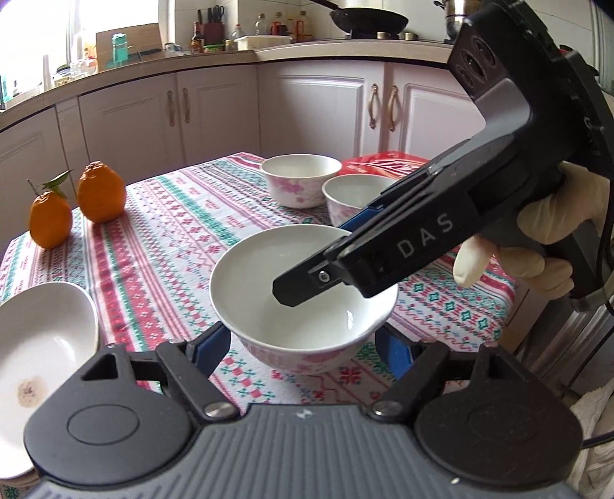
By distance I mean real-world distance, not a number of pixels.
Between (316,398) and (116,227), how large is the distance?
35.1 cm

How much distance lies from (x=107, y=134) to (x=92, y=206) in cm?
67.5

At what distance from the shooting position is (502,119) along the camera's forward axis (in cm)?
10.4

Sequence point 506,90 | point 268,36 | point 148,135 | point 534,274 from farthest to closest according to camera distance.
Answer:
point 268,36 → point 148,135 → point 534,274 → point 506,90

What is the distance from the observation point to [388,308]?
0.440ft

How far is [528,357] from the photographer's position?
604mm

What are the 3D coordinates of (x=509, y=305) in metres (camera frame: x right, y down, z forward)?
(0.202, 0.047, 0.227)

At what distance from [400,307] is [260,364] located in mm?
125

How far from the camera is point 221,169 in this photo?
1.705 ft

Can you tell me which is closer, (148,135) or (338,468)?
(338,468)

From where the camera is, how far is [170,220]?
35.5cm

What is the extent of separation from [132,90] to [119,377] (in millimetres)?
1060

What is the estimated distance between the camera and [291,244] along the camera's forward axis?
0.200 metres

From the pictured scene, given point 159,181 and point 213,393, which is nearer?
point 213,393

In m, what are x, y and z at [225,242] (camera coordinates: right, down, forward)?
(-0.087, -0.017, 0.311)

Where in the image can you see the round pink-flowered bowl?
(305, 306)

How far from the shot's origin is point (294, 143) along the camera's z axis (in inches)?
42.88

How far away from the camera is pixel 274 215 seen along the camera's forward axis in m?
0.362
